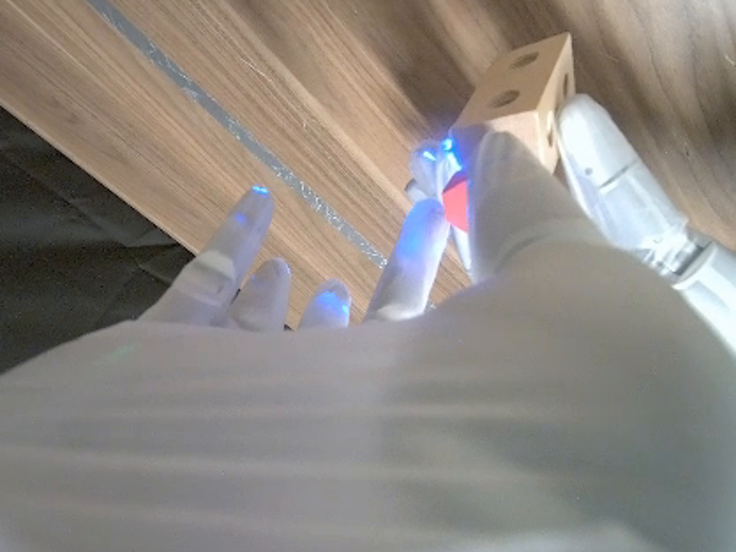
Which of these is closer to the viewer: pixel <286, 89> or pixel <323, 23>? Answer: pixel <323, 23>
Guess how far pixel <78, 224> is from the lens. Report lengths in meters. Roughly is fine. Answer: 0.48
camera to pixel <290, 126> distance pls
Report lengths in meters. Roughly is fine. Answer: 0.36
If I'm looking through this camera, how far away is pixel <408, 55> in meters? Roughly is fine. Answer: 0.29
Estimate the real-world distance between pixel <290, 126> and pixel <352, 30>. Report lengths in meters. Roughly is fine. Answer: 0.10
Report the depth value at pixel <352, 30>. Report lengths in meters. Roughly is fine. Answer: 0.29
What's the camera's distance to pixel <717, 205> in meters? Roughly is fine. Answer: 0.32
